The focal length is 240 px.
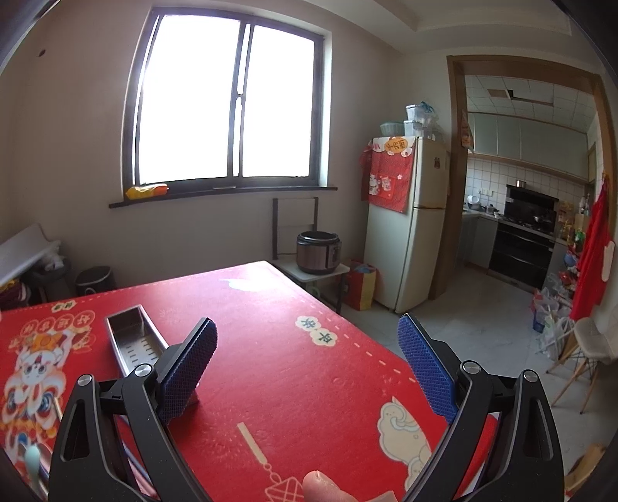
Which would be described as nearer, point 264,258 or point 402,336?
point 402,336

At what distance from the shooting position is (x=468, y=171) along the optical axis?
2.958 metres

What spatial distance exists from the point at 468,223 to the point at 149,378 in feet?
11.276

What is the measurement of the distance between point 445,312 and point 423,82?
2112 mm

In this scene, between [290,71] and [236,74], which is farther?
[290,71]

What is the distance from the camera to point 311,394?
31.4cm

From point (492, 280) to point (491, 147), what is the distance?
1.890 metres

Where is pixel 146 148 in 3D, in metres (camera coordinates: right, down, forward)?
(-0.940, -0.645, 1.090)

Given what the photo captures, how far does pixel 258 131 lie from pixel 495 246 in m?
3.145

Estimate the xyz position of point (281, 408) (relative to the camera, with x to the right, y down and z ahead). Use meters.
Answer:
(-0.033, 0.213, 0.287)

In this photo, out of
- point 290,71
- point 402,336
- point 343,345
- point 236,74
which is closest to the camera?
point 402,336

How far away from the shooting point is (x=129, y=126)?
3.098ft

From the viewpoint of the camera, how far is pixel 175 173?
1.254 m

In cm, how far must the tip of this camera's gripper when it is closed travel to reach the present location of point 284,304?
43.8

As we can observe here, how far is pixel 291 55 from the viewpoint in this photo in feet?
4.503

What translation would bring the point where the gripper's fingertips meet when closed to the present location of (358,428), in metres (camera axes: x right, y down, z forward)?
(0.071, 0.192, 0.124)

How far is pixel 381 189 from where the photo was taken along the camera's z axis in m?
1.717

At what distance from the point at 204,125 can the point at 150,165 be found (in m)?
0.421

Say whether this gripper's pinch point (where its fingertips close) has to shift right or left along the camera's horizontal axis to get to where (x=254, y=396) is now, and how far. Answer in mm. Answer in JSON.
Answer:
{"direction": "left", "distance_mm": 75}

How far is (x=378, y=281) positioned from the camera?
1899mm

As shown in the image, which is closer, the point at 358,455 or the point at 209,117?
the point at 358,455

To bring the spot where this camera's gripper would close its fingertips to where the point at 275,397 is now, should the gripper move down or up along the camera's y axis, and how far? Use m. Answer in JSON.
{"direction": "down", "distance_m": 0.170}

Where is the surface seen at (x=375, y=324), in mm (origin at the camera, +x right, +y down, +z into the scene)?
(536, 507, 1699)

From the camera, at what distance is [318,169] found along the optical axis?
5.933ft

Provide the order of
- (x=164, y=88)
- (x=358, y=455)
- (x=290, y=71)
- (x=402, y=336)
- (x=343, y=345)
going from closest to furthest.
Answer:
(x=402, y=336), (x=358, y=455), (x=343, y=345), (x=164, y=88), (x=290, y=71)

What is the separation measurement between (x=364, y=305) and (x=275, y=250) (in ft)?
2.800

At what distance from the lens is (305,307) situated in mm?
548
